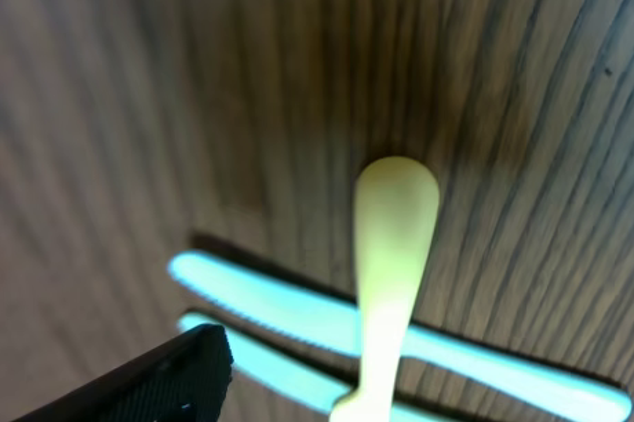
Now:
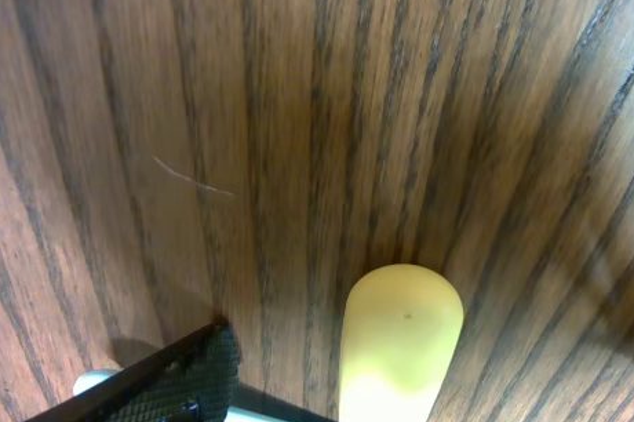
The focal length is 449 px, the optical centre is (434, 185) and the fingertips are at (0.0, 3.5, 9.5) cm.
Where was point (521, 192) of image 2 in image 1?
[471, 98]
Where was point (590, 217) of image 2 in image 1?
[523, 115]
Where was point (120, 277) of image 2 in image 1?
[197, 180]
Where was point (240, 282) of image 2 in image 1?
[280, 178]
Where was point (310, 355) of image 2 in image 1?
[334, 239]
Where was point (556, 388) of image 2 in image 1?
[519, 257]
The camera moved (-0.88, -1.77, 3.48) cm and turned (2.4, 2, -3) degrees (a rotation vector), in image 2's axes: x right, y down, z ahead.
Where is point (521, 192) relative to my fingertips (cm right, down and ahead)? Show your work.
In image 1: (471, 98)
Lens distortion: small
Without the rotation = (471, 98) rotated by (-2.4, -2, 3) degrees = (459, 119)
Shift in y = 119 − 192 = -73 px
Pixels from centre = 119 − 185 = -66 px
Depth = (focal length × move down − pixels from centre × move ahead) / shift = (449 × (-1.77) − (-66) × 3.48) / (-73) = (-794.73 − (-229.68)) / (-73) = -565.05 / (-73) = 7.7 cm
Right of the camera = (x − centre x) × depth / focal length = (521 − 434) × 7.7 / 449 = 1.5 cm
Down from the camera = (y − centre y) × depth / focal length = (192 − 185) × 7.7 / 449 = 0.1 cm
From the fingertips = (right, down, depth) − fingertips = (1.5, 0.1, 7.7) − (0.0, 3.5, 9.5) = (1.5, -3.4, -1.8) cm
Between the fingers? no
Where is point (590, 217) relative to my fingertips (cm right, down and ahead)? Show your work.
In image 1: (523, 115)
Lens distortion: small
Without the rotation = (523, 115) rotated by (-2.4, -2, 3) degrees = (509, 139)
Shift in x = 509 − 590 = -81 px
Pixels from centre = 509 − 434 = 75 px
Depth = (focal length × move right − pixels from centre × move ahead) / shift = (449 × (-0.88) − 75 × 3.48) / (-81) = (-395.12 − 261) / (-81) = -656.12 / (-81) = 8.1 cm
Right of the camera = (x − centre x) × depth / focal length = (590 − 434) × 8.1 / 449 = 2.8 cm
Down from the camera = (y − centre y) × depth / focal length = (217 − 185) × 8.1 / 449 = 0.6 cm
From the fingertips = (right, down, depth) − fingertips = (2.8, 0.6, 8.1) − (0.0, 3.5, 9.5) = (2.8, -2.9, -1.4) cm
Between the fingers? no
